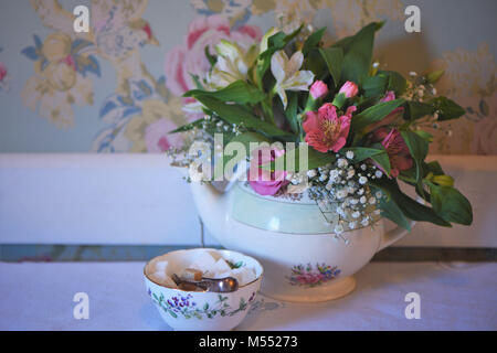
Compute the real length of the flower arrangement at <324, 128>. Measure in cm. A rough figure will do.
31 cm.
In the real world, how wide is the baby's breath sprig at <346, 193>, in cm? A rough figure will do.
7 cm.
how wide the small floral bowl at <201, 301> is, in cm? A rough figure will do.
10 cm.
